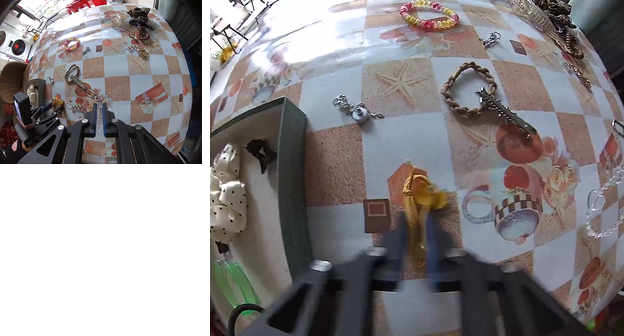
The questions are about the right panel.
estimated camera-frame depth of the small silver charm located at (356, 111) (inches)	5.3
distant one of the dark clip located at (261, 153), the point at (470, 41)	point at (470, 41)
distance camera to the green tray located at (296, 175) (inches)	4.6
